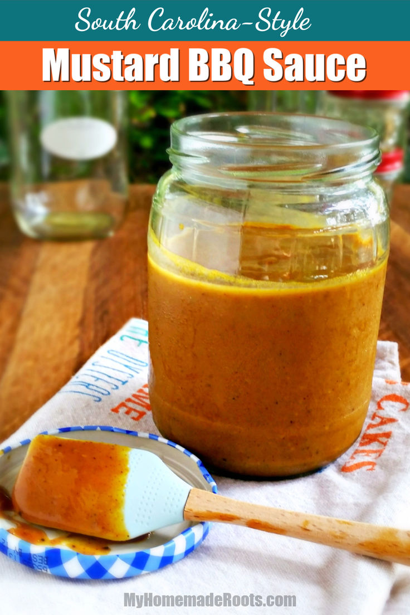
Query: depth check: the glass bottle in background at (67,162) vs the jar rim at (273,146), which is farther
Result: The glass bottle in background.
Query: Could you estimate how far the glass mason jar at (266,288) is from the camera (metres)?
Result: 0.363 metres.
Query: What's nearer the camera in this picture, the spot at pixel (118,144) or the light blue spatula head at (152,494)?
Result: The light blue spatula head at (152,494).
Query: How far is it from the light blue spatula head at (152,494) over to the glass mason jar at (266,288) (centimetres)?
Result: 8.2 centimetres.
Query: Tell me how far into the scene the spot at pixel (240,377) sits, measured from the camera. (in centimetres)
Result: 37.6 centimetres.
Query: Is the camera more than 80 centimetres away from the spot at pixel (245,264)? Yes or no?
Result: No.
